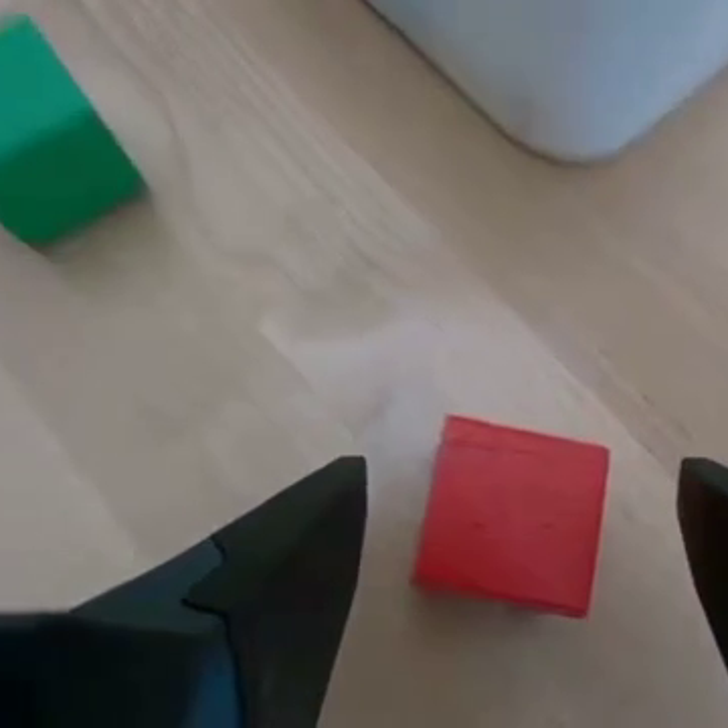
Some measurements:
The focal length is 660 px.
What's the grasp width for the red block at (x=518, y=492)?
2.9 cm

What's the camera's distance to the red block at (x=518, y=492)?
11.3 cm

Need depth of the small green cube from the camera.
12.6 cm

